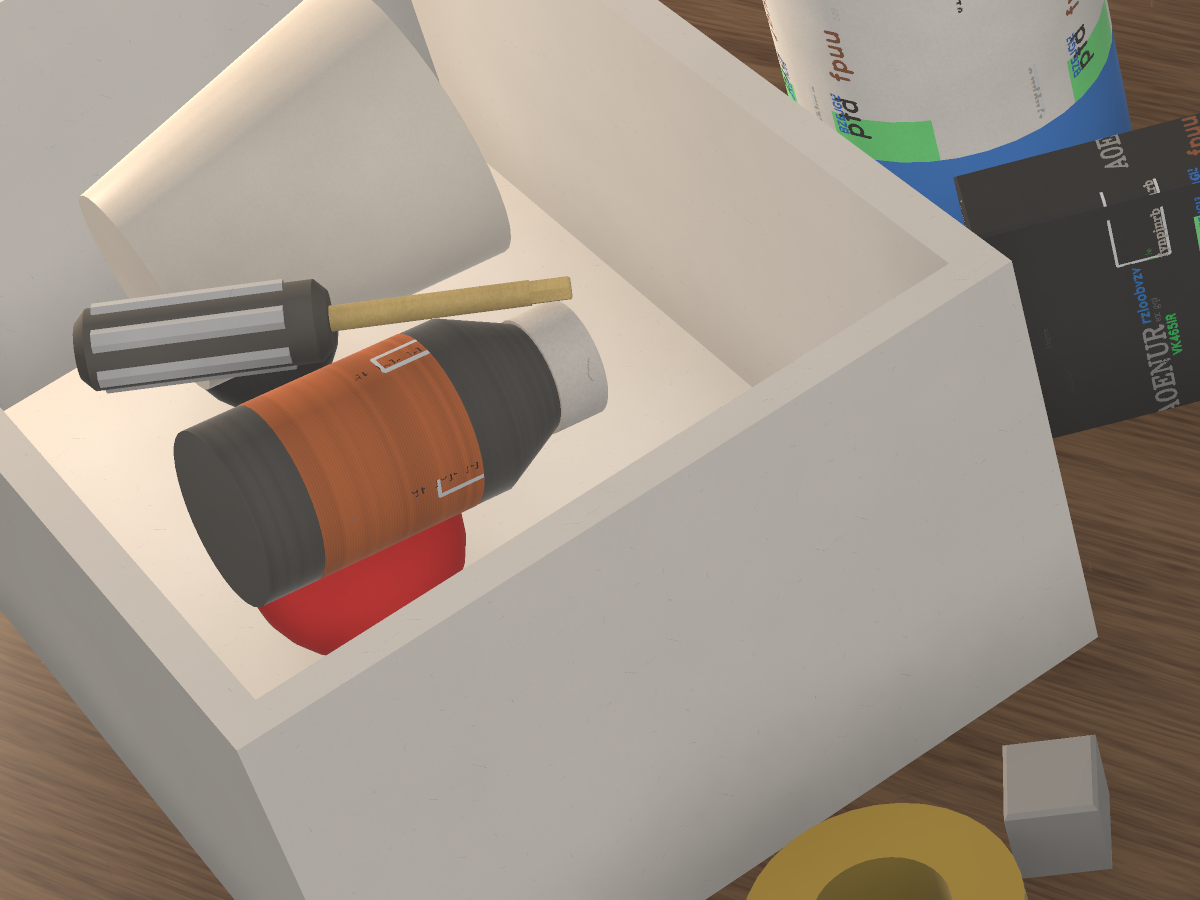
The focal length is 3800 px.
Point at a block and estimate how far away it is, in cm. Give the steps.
Location: (1057, 806)
Edges: (1049, 740), (1063, 873)
Span in pixels = sqrt((1063 - 1049)^2 + (873 - 740)^2) = 134 px
True span ≈ 3.0 cm
Distance from the camera = focal length * true span / span in pixels = 3800 * 3.0 / 134 = 85.1 cm
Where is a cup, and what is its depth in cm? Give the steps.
Location: (305, 172)
Edges: (218, 75), (348, 302)
Span in pixels = sqrt((348 - 218)^2 + (302 - 75)^2) = 262 px
True span ≈ 6.7 cm
Distance from the camera = focal length * true span / span in pixels = 3800 * 6.7 / 262 = 97.2 cm
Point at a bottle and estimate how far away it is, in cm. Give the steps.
Location: (382, 445)
Edges: (196, 530), (595, 346)
Span in pixels = sqrt((595 - 196)^2 + (530 - 346)^2) = 439 px
True span ≈ 10.5 cm
Distance from the camera = focal length * true span / span in pixels = 3800 * 10.5 / 439 = 90.9 cm
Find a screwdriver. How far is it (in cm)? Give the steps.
Location: (256, 328)
Edges: (74, 352), (571, 287)
Span in pixels = sqrt((571 - 74)^2 + (352 - 287)^2) = 501 px
True span ≈ 12.1 cm
Distance from the camera = focal length * true span / span in pixels = 3800 * 12.1 / 501 = 91.8 cm
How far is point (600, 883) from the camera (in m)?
0.85
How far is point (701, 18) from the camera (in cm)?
112.7
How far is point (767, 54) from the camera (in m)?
1.11
